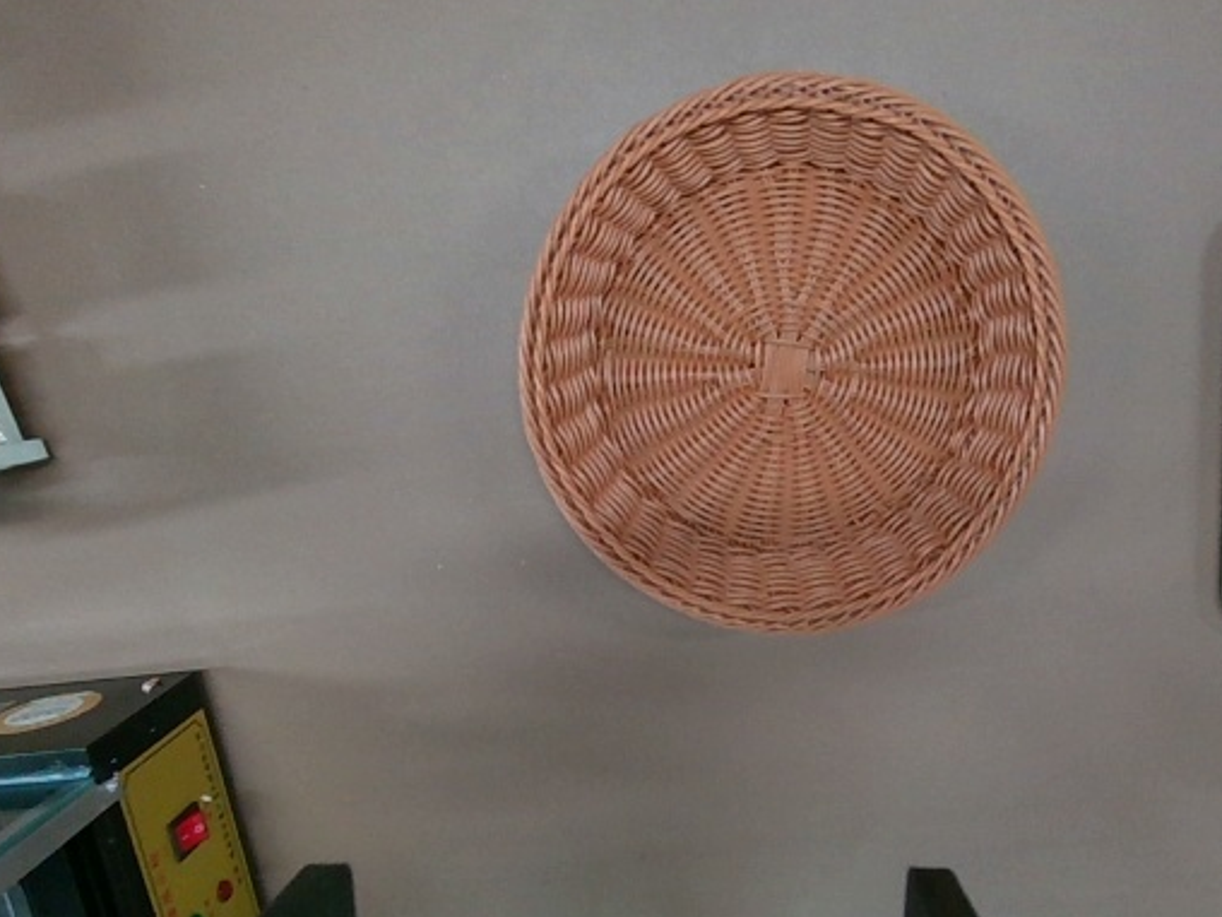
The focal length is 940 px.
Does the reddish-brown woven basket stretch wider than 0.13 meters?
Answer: Yes
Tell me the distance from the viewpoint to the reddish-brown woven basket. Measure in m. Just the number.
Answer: 0.536
